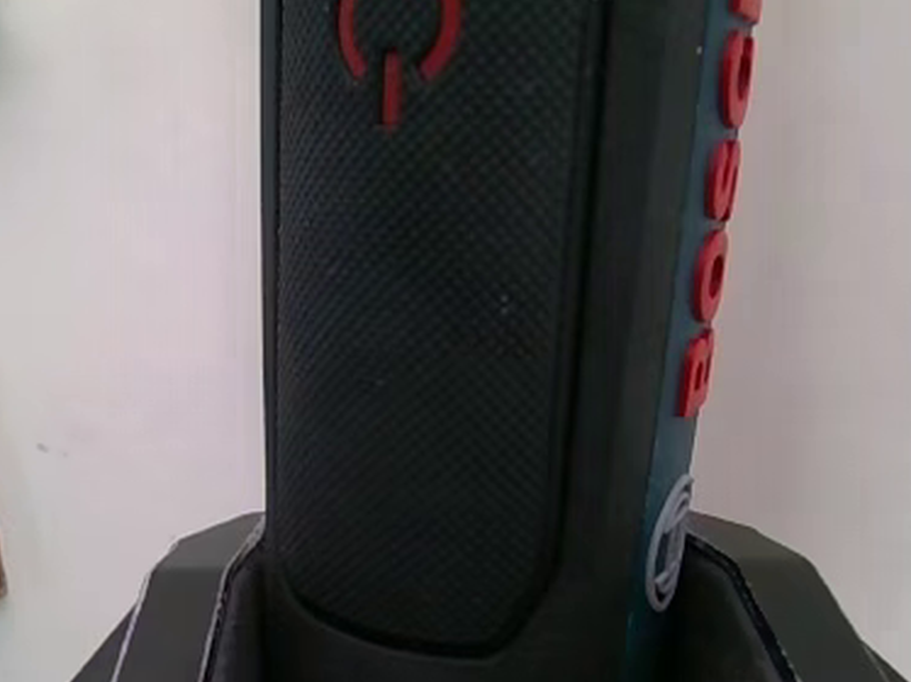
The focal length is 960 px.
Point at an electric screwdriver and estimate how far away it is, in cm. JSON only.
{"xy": [507, 74], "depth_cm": 6.2}
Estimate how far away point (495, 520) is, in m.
0.069
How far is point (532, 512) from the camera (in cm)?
6.9
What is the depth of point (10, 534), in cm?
16.5
